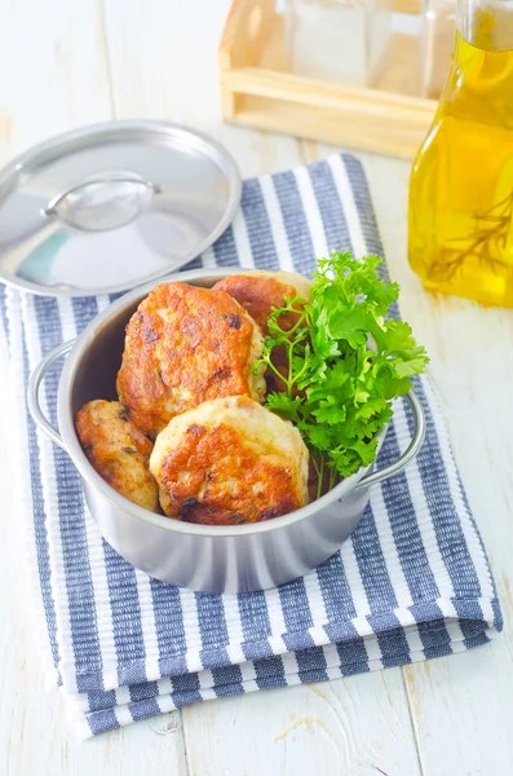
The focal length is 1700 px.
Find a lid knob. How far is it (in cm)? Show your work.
Position in the image: (102, 201)
Edges: (43, 214), (160, 189)
Span in pixels = sqrt((160 - 43)^2 + (214 - 189)^2) = 120 px
Actual span ≈ 7.1 cm
Depth = focal length * actual span / span in pixels = 1700 * 7.1 / 120 = 100.6 cm
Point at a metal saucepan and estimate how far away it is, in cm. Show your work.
Position in the image: (188, 539)
Edges: (40, 365), (312, 567)
Span in pixels = sqrt((312 - 40)^2 + (567 - 365)^2) = 339 px
Actual span ≈ 15.8 cm
Depth = focal length * actual span / span in pixels = 1700 * 15.8 / 339 = 79.2 cm
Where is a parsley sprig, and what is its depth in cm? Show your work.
Position in the image: (343, 364)
Edges: (332, 485), (350, 255)
Span in pixels = sqrt((350 - 332)^2 + (485 - 255)^2) = 231 px
Actual span ≈ 10.6 cm
Depth = focal length * actual span / span in pixels = 1700 * 10.6 / 231 = 78.0 cm
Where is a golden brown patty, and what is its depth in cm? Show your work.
Position in the image: (230, 464)
Edges: (150, 463), (306, 464)
Span in pixels = sqrt((306 - 150)^2 + (464 - 463)^2) = 156 px
Actual span ≈ 7.1 cm
Depth = focal length * actual span / span in pixels = 1700 * 7.1 / 156 = 77.4 cm
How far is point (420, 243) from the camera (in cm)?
95.5
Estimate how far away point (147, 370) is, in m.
0.806
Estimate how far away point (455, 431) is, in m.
0.914
